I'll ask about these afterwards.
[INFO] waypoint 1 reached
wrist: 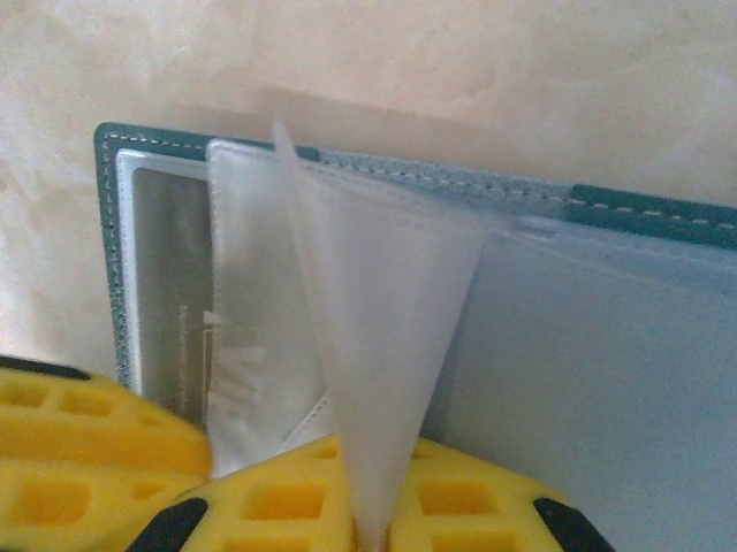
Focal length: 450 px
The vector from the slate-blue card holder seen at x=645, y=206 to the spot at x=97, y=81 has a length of 4.8 inches.
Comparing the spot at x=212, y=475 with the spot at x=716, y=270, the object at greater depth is the spot at x=212, y=475.
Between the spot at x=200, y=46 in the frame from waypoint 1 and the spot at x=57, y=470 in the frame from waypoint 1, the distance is 3.3 inches.
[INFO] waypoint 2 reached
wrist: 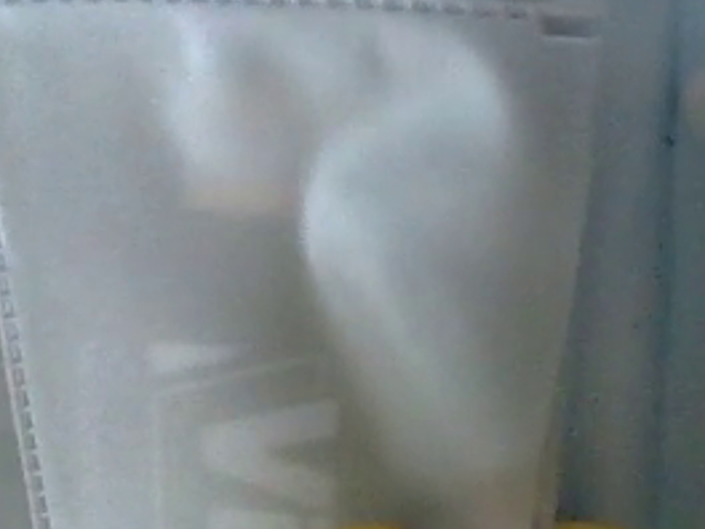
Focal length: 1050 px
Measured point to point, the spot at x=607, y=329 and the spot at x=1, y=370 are 2.1 inches apart.
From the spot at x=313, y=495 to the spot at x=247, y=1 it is 1.7 inches.
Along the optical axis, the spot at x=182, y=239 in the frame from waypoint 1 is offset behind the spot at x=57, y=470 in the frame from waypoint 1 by 1.2 inches.
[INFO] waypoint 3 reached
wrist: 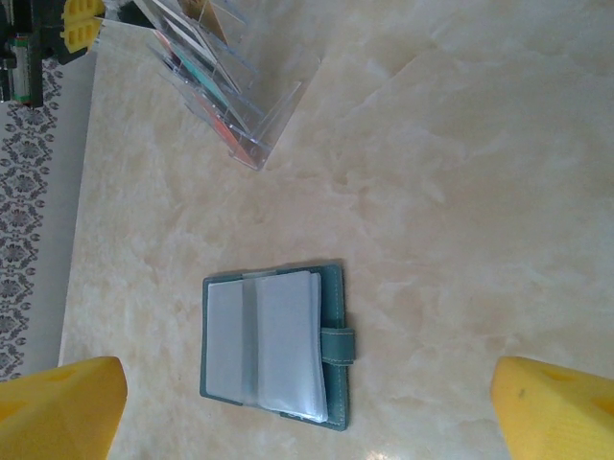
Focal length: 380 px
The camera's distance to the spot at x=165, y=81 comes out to 18.3 inches.
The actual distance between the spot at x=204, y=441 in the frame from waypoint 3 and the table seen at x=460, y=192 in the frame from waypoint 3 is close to 11.7 inches.
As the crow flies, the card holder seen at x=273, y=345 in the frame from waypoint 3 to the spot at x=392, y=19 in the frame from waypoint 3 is 9.3 inches.
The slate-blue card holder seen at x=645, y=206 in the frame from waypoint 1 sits 2.6 inches from the camera.
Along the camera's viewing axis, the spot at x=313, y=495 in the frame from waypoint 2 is 3.7 inches out.
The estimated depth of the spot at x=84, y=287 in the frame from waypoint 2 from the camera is 3.6 inches.
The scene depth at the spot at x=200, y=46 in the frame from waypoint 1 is 3.7 inches.
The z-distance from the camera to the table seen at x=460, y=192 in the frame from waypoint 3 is 8.0 inches.
